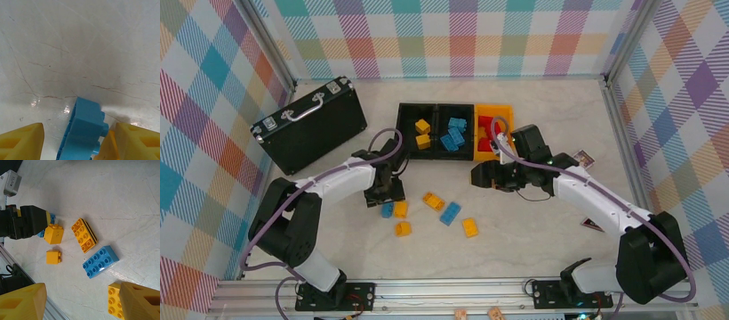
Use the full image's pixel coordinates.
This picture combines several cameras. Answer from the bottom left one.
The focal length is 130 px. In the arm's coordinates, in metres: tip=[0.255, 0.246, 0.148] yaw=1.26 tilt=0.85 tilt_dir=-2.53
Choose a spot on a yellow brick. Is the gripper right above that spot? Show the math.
Yellow brick: at (114, 303)
Spot straight below the gripper: (144, 264)
Offset right in the picture ≈ -0.040 m
Offset up in the picture ≈ -0.065 m
Picture right, in the arm's axes = (cos(yaw), sin(yaw)) = (cos(1.26), sin(1.26)) = (0.306, 0.952)
Picture up, in the arm's axes = (-sin(yaw), cos(yaw)) = (-0.952, 0.306)
Move = offset right × picture right + offset up × picture up = -0.040 × (0.306, 0.952) + (-0.065) × (-0.952, 0.306) = (0.050, -0.058) m
New position = tip + move = (0.255, 0.246) + (0.050, -0.058) = (0.305, 0.188) m
Distance to move = √(0.050² + (-0.058)²) = 0.077 m
Lined up (within 0.02 m)? 0.077 ≥ 0.02, so no
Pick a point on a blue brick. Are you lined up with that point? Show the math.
Blue brick: at (100, 261)
Spot straight below the gripper: (144, 264)
Offset right in the picture ≈ -0.065 m
Offset up in the picture ≈ 0.000 m
Picture right, in the arm's axes = (cos(yaw), sin(yaw)) = (cos(1.26), sin(1.26)) = (0.306, 0.952)
Picture up, in the arm's axes = (-sin(yaw), cos(yaw)) = (-0.952, 0.306)
Move = offset right × picture right + offset up × picture up = -0.065 × (0.306, 0.952) + 0.000 × (-0.952, 0.306) = (-0.020, -0.062) m
New position = tip + move = (0.255, 0.246) + (-0.020, -0.062) = (0.235, 0.184) m
Distance to move = √((-0.020)² + (-0.062)²) = 0.065 m
Lined up (within 0.02 m)? 0.065 ≥ 0.02, so no
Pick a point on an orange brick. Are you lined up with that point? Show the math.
Orange brick: at (84, 235)
Spot straight below the gripper: (144, 264)
Offset right in the picture ≈ -0.099 m
Offset up in the picture ≈ 0.046 m
Picture right, in the arm's axes = (cos(yaw), sin(yaw)) = (cos(1.26), sin(1.26)) = (0.306, 0.952)
Picture up, in the arm's axes = (-sin(yaw), cos(yaw)) = (-0.952, 0.306)
Move = offset right × picture right + offset up × picture up = -0.099 × (0.306, 0.952) + 0.046 × (-0.952, 0.306) = (-0.074, -0.080) m
New position = tip + move = (0.255, 0.246) + (-0.074, -0.080) = (0.181, 0.166) m
Distance to move = √((-0.074)² + (-0.080)²) = 0.109 m
Lined up (within 0.02 m)? 0.109 ≥ 0.02, so no
